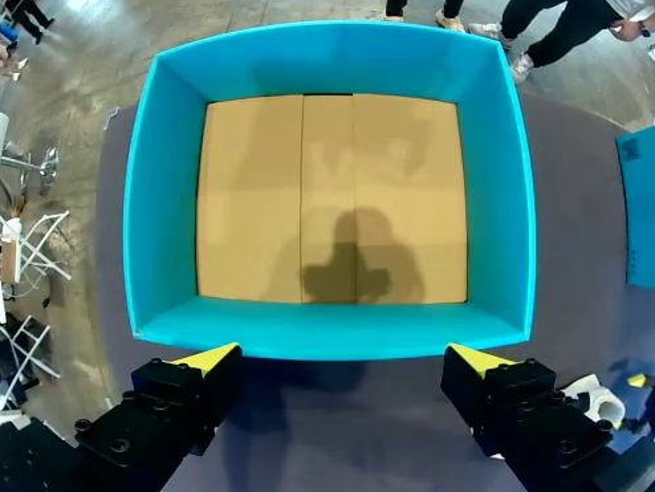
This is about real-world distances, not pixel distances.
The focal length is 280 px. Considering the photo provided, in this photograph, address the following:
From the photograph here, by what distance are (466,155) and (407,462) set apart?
18.57 inches

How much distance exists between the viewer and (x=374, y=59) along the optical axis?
255mm

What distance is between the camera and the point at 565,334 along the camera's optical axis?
1.064ft

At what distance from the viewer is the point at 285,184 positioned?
34.1 centimetres

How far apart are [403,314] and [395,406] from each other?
0.160 m

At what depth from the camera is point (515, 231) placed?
218 mm

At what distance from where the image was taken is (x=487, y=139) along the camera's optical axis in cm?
25.7

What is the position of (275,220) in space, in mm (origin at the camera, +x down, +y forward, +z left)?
(-31, 342, 65)

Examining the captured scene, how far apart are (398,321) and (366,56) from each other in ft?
0.932

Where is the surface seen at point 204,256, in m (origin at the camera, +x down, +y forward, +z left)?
(0.014, 0.348, 0.163)

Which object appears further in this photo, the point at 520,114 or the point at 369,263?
the point at 369,263

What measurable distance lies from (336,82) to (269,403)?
1.446 ft

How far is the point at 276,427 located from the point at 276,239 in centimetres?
27.9

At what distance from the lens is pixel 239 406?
0.354 m

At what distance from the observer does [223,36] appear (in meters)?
0.209

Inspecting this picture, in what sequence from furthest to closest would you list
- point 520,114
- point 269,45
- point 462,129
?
point 462,129, point 269,45, point 520,114

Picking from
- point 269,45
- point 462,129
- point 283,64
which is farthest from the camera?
point 462,129

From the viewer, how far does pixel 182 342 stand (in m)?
0.213

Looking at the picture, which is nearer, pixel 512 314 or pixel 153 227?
pixel 512 314

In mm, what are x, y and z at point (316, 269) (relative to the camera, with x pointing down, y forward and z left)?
(29, 340, 14)

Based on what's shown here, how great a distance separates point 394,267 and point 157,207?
0.930 ft

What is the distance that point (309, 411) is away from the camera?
348 mm
